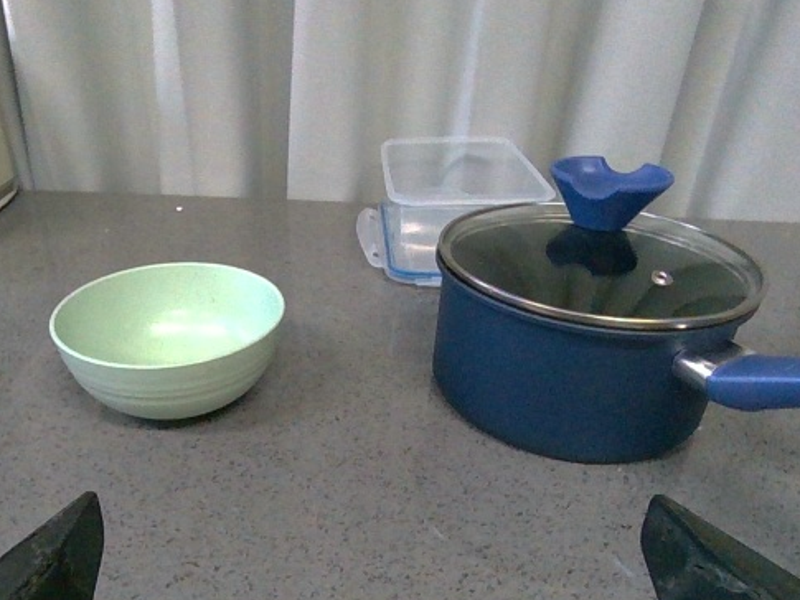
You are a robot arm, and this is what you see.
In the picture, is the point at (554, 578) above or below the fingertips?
In the picture, the point at (554, 578) is below the fingertips.
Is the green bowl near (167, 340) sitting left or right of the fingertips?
My answer: left.
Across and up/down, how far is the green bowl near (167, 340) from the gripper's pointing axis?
You'd move 99 mm left and 130 mm down.
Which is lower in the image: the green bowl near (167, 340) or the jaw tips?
In the image, the jaw tips appear lower than the green bowl near (167, 340).
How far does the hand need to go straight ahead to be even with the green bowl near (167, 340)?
301 mm in the pointing direction.
